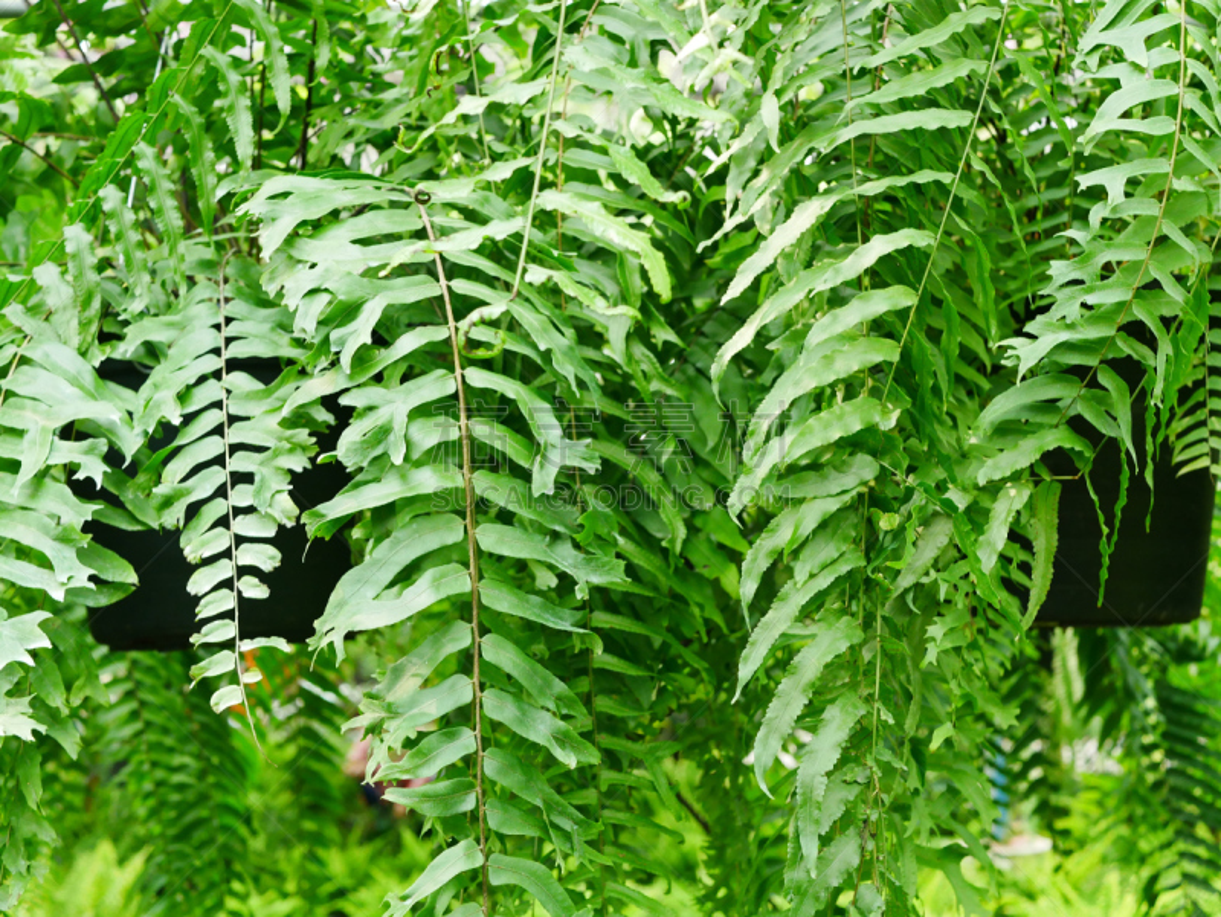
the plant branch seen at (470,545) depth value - 66.9 cm
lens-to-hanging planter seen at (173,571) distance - 83.4 cm
